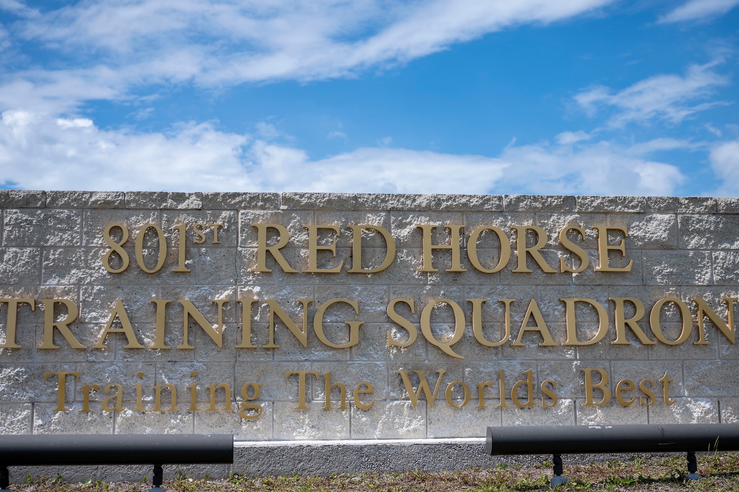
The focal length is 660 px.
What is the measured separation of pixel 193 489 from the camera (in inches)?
224

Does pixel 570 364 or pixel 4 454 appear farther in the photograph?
pixel 570 364

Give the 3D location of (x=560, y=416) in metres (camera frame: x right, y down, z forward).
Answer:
(1.91, 1.70, 6.52)

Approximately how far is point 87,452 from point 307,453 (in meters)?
2.04

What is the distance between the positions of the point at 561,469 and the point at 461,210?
105 inches

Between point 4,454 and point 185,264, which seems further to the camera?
point 185,264

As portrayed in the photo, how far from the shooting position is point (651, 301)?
22.3 feet

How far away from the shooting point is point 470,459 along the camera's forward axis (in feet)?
20.6

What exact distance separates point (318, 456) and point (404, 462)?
82 centimetres

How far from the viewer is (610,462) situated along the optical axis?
6331 millimetres

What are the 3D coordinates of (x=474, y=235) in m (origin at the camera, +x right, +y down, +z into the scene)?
(1.07, -0.10, 6.69)

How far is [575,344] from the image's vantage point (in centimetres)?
659

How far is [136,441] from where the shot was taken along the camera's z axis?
489 cm

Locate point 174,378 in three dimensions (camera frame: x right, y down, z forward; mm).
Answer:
(-1880, 1273, 6315)

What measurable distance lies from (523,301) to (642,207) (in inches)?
65.1

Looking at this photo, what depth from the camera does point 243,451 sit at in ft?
20.1

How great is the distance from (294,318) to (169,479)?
1.87 metres

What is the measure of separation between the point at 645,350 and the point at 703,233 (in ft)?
4.65

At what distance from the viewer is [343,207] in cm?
667

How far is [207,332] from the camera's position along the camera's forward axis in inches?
251
